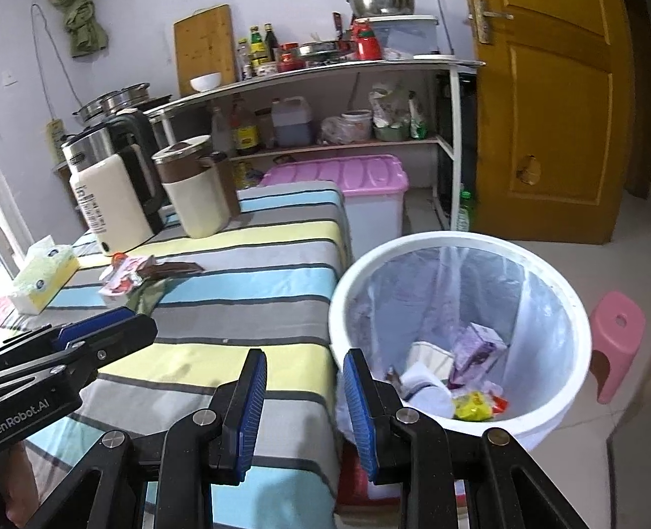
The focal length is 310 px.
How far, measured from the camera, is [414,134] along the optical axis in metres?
1.148

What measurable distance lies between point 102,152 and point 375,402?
0.507 m

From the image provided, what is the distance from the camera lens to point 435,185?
1401 millimetres

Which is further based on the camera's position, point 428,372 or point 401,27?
point 401,27

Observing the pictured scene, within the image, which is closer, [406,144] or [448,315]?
[448,315]

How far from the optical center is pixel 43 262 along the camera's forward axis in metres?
0.356

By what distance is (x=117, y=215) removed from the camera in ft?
1.344

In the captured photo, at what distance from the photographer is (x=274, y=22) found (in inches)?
41.21

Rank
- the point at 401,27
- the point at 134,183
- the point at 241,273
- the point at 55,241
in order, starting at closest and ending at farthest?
1. the point at 241,273
2. the point at 134,183
3. the point at 401,27
4. the point at 55,241

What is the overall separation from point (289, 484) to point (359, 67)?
1021mm

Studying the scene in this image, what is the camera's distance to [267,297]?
0.977 feet

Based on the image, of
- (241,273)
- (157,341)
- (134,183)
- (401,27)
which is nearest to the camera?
(157,341)

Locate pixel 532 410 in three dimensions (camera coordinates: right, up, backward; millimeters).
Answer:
(184, -122, -200)

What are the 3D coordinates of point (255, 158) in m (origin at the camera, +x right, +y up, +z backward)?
(-0.312, 0.492, -1.328)

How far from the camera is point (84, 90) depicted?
112.4cm

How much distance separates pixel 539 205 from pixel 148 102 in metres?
1.719

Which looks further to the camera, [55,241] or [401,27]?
[55,241]

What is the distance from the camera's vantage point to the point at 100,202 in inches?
15.19

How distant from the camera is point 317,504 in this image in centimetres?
14.5

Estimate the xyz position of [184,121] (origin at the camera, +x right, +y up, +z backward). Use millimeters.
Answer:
(-583, 616, -1100)

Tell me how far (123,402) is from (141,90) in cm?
138.8

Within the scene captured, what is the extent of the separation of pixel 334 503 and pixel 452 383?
8.99 inches

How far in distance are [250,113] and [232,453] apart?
139.6 centimetres
